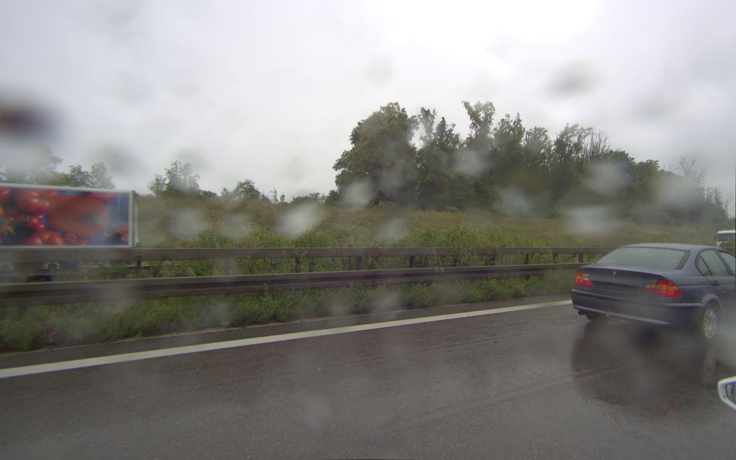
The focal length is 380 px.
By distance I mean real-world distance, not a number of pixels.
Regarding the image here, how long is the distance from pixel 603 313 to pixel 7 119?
54.1 meters

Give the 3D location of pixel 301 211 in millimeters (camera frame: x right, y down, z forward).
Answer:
(-7057, -2125, 38185)

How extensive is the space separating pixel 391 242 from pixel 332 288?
5.99 feet

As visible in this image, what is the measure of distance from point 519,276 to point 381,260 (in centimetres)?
407

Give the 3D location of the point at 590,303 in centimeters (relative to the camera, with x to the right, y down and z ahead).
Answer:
(327, 101, 563)

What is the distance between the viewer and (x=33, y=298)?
502 centimetres

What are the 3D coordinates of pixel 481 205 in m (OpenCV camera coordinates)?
(19.26, -4.56, 65.74)

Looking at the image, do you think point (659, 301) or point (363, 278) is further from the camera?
point (363, 278)

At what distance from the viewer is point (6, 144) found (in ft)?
128

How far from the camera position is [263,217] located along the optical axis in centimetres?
3460

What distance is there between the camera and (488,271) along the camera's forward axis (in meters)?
9.37

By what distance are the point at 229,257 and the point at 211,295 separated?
2.85 feet

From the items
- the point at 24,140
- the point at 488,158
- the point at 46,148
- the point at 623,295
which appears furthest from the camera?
the point at 488,158

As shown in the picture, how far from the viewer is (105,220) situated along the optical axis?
52.6ft

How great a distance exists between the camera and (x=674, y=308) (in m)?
5.01

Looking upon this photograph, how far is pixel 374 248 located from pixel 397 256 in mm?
754

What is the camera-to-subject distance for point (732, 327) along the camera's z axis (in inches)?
247

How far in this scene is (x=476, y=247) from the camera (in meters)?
9.36

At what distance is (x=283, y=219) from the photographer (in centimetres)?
3540

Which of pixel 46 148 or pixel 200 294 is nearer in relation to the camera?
pixel 200 294

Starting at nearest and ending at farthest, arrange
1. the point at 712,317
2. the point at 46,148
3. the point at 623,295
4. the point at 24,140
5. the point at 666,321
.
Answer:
the point at 666,321
the point at 623,295
the point at 712,317
the point at 24,140
the point at 46,148

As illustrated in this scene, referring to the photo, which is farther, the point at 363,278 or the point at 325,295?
the point at 363,278

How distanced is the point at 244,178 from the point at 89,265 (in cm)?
5344
